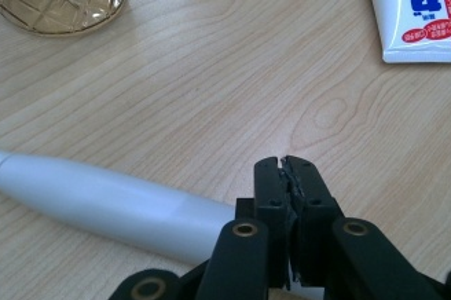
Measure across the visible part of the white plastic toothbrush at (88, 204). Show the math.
Physical size ≈ 2.4 cm
Endpoints: (82, 227), (99, 167)
Apparent size = √((99 − 82)² + (227 − 167)²) = 62 px
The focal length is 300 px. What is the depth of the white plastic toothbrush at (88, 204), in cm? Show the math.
Distance = focal length × physical size ÷ apparent size = 300 × 2.4 ÷ 62 = 11.6 cm
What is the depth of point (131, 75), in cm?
16.0
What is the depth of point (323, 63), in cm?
17.7
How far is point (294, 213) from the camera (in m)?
0.084
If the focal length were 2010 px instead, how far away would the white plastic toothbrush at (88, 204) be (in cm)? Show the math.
Distance = focal length × physical size ÷ apparent size = 2010 × 2.4 ÷ 62 = 77.8 cm
